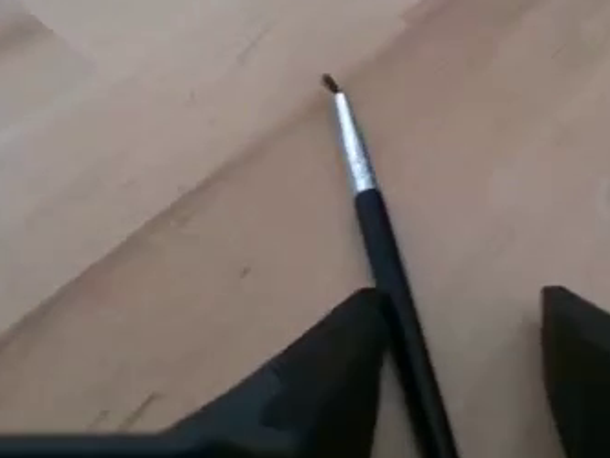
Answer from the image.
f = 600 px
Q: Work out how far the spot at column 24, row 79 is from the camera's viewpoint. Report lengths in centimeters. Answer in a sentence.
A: In this image, the depth of the spot at column 24, row 79 is roughly 13.2 centimetres.
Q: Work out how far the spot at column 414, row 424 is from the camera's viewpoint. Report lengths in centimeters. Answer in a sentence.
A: In this image, the depth of the spot at column 414, row 424 is roughly 8.1 centimetres.
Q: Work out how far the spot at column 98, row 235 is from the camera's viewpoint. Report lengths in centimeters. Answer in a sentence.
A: In this image, the depth of the spot at column 98, row 235 is roughly 10.9 centimetres.
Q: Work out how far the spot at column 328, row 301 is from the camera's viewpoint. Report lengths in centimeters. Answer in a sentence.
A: In this image, the depth of the spot at column 328, row 301 is roughly 9.3 centimetres.
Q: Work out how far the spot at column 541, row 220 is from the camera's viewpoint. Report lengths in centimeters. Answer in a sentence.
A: In this image, the depth of the spot at column 541, row 220 is roughly 9.2 centimetres.
